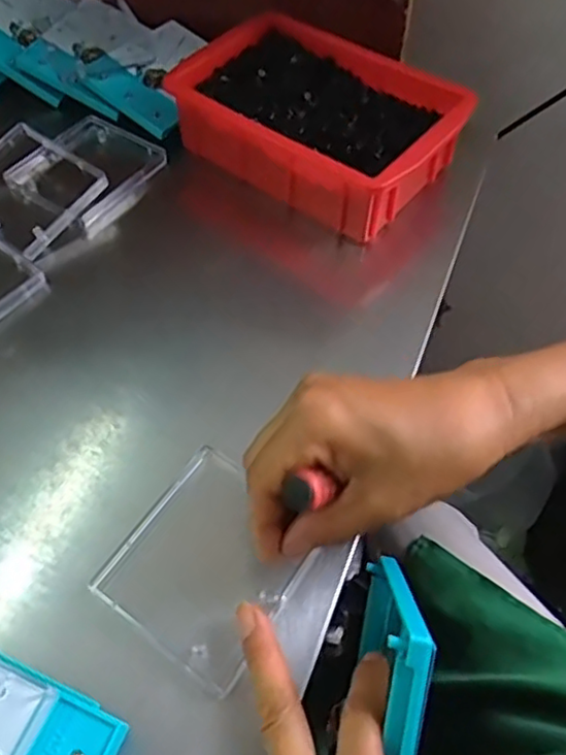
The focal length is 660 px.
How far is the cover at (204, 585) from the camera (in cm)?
33.6
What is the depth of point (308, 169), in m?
0.47
